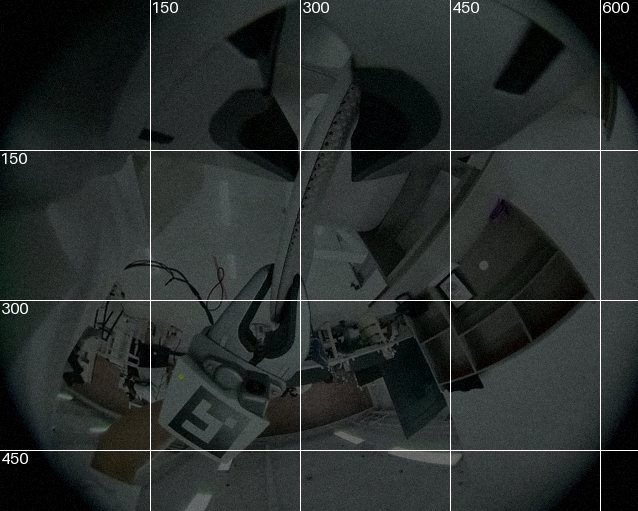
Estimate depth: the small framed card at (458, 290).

67.9cm.

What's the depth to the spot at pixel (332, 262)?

158.3cm.

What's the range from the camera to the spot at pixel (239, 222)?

98.8cm.

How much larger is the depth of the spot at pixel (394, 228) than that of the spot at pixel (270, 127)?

93.6cm.

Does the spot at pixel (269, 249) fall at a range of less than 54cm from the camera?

No.

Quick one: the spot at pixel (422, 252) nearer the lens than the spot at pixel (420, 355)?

Yes.

